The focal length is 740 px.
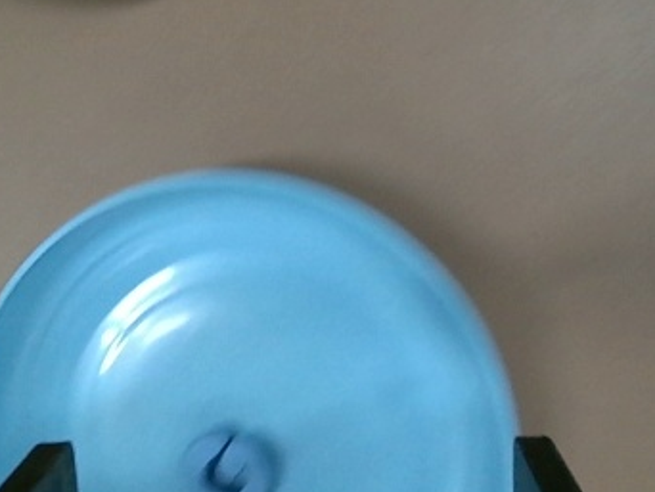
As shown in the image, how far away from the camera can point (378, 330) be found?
0.908 feet

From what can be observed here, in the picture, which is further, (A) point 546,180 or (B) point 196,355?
(B) point 196,355

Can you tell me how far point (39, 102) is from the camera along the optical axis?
29.3 cm

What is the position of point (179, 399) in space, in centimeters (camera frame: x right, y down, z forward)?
(-5.6, 5.8, 29.0)

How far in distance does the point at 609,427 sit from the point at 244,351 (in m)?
0.137

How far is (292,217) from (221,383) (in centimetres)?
6.9

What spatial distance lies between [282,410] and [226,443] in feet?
0.081

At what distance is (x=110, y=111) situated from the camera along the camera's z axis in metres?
0.289

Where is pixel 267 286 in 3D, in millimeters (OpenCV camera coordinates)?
(-22, 15, 281)

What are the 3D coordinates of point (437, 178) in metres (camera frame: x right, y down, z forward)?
(0.041, -0.025, 0.272)

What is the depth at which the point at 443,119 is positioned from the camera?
270 mm

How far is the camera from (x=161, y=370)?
29.0 cm

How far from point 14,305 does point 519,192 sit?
0.189 metres

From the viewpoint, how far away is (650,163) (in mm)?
260

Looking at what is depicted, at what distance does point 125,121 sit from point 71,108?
0.076 ft

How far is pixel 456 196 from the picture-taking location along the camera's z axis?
27.2 cm

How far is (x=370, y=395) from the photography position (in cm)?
27.9

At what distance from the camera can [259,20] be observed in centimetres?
27.6

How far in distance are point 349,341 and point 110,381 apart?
94 mm

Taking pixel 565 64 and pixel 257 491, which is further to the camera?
pixel 257 491
